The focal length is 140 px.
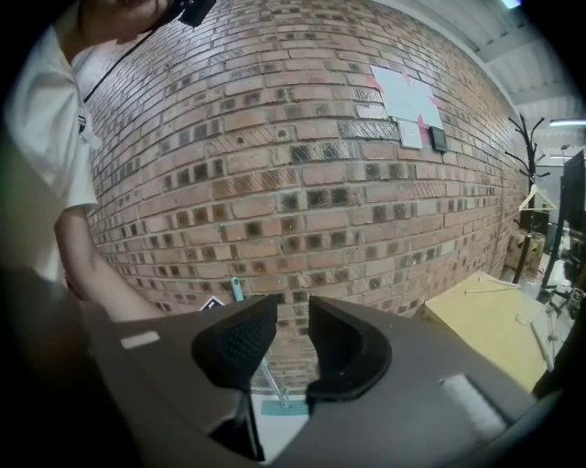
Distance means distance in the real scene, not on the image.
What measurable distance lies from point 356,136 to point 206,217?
48.2cm

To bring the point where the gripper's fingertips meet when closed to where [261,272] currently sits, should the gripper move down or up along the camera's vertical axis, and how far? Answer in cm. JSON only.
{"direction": "down", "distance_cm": 8.0}

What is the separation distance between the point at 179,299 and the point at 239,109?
27.75 inches

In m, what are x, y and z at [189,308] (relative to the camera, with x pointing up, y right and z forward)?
(-0.325, -0.425, 0.439)

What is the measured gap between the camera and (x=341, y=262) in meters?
0.398

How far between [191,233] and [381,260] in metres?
0.609

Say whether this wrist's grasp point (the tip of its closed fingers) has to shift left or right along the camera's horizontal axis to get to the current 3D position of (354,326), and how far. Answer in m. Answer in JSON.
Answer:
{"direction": "right", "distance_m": 0.036}

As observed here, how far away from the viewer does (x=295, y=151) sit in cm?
33.0

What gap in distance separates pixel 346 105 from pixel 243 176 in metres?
0.356

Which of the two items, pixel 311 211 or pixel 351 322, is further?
pixel 311 211

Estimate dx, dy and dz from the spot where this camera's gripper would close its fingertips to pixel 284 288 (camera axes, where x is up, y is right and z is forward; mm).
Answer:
(-134, -21, 308)

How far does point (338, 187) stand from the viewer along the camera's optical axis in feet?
1.150

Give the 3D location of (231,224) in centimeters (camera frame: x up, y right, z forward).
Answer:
(1.3, -17.4, 36.8)

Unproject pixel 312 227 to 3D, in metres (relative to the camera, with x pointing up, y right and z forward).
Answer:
(0.006, 0.053, 0.373)

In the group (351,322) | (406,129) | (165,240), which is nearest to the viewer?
(351,322)

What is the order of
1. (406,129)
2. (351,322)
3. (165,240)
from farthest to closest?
(165,240), (406,129), (351,322)

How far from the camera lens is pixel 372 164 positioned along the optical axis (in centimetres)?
33.6

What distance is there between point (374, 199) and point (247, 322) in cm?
41.2

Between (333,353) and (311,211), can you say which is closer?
(333,353)

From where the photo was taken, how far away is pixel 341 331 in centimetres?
6.2

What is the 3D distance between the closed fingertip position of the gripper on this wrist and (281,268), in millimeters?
300

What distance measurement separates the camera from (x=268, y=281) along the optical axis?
407mm

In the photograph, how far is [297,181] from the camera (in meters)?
0.346

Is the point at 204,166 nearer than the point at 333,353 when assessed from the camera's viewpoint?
No

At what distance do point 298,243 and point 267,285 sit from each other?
0.552 feet

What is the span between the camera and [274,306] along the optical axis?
101 mm

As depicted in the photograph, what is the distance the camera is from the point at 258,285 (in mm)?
411
